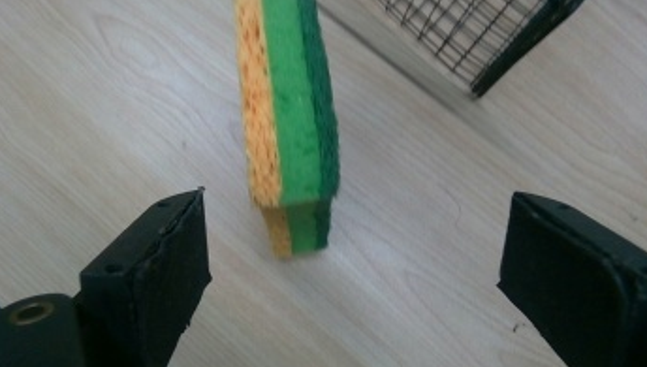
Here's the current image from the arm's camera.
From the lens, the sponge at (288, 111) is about 11.1 cm away.
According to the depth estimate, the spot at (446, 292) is 20.3 cm from the camera.
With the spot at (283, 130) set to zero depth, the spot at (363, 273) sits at 9.2 cm.
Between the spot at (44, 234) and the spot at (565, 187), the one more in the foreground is the spot at (44, 234).
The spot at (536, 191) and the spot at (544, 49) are 8.9 cm apart.
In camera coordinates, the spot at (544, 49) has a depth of 24.5 cm.
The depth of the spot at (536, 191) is 22.1 cm.
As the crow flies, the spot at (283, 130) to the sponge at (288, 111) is 0.6 cm.
